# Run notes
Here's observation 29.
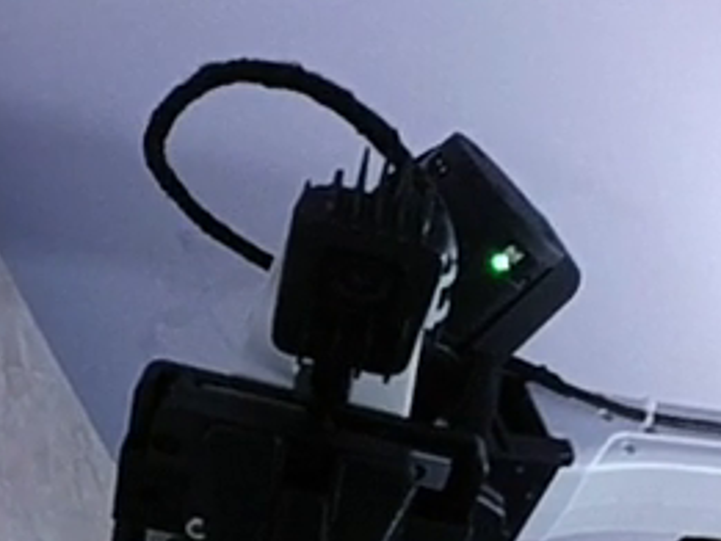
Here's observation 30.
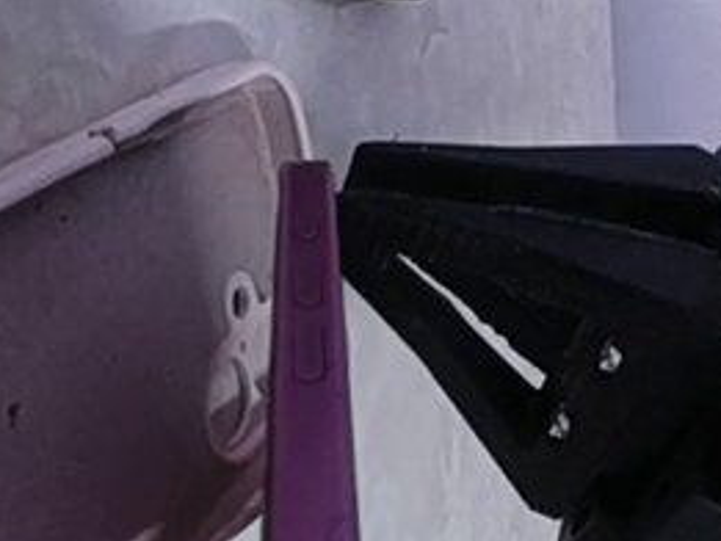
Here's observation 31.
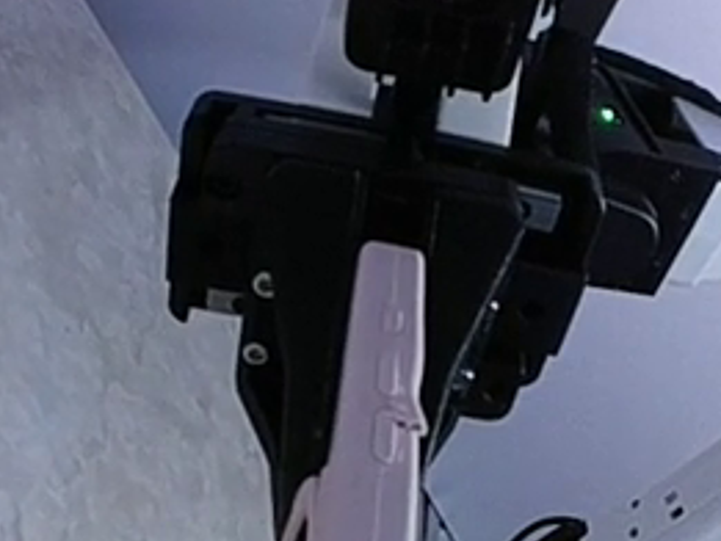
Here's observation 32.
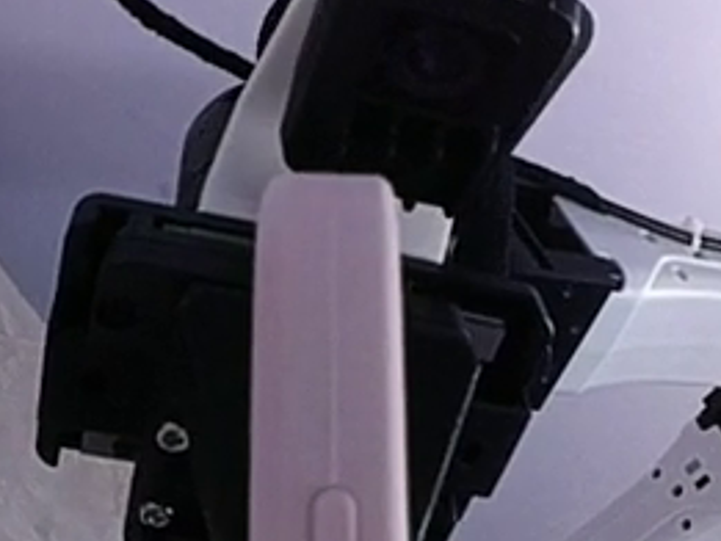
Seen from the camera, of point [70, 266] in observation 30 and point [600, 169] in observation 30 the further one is point [600, 169] in observation 30.
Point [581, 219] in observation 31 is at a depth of 0.237 meters.
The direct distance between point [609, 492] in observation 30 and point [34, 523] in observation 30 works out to 0.110 meters.
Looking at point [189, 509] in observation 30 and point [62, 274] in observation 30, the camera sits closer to point [62, 274] in observation 30.
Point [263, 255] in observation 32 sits 0.078 meters from the camera.
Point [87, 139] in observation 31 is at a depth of 0.517 meters.
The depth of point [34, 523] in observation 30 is 0.136 meters.
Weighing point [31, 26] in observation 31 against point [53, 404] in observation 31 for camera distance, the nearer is point [53, 404] in observation 31.
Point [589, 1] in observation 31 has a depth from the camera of 0.285 meters.
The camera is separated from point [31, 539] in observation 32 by 0.465 meters.
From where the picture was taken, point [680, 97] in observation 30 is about 0.630 meters away.
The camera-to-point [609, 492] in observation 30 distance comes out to 0.185 meters.
